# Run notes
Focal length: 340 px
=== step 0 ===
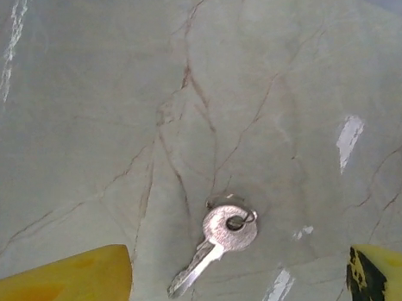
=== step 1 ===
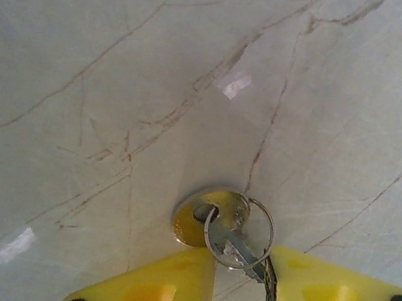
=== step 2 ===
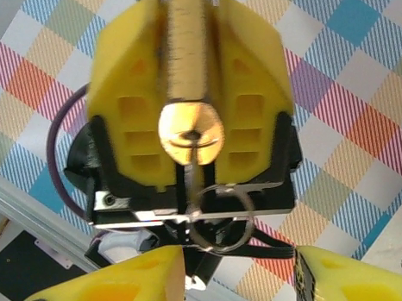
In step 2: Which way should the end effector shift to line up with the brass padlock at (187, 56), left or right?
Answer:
left
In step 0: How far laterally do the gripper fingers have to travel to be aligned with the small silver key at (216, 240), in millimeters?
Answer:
7 left
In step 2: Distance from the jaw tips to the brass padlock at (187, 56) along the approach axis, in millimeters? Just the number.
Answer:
11
